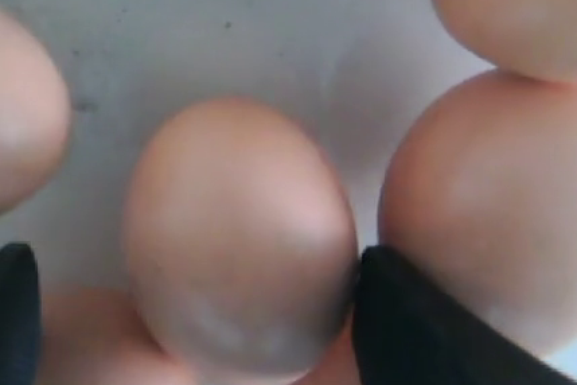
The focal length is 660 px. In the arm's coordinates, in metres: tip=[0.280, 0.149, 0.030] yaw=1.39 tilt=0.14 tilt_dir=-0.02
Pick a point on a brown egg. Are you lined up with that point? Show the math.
Brown egg: pixel (513, 185)
Where the gripper would land: (204, 292)
Gap right in the image ≈ 0.047 m
Gap up in the image ≈ 0.029 m
Image right, in the arm's axes = (cos(yaw), sin(yaw)) = (cos(1.39), sin(1.39)) = (0.180, 0.984)
Image up, in the arm's axes = (-sin(yaw), cos(yaw)) = (-0.984, 0.180)
Move = gap right × image right + gap up × image up = 0.047 × (0.180, 0.984) + 0.029 × (-0.984, 0.180) = (-0.020, 0.051) m
Goal = tip + move = (0.280, 0.149) + (-0.020, 0.051) = (0.260, 0.200) m
Length of the move = √((-0.020)² + 0.051²) = 0.055 m
Lined up (within 0.02 m)? 0.055 ≥ 0.02, so no
